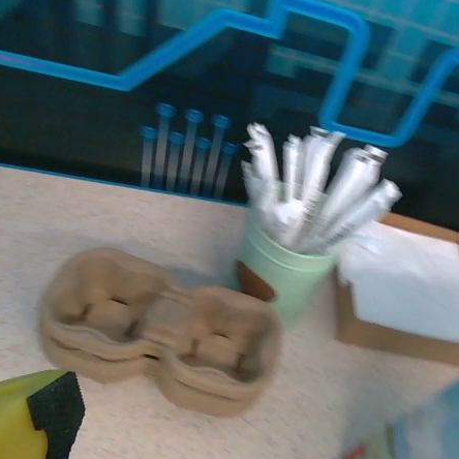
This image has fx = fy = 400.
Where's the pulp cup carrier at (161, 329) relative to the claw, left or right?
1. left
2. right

1

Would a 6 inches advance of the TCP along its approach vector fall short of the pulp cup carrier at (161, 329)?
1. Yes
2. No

1

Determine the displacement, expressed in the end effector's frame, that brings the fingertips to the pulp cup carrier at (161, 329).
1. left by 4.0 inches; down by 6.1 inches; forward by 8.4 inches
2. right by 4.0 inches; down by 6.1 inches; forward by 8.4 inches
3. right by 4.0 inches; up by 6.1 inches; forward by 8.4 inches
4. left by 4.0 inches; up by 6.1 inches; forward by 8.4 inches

1

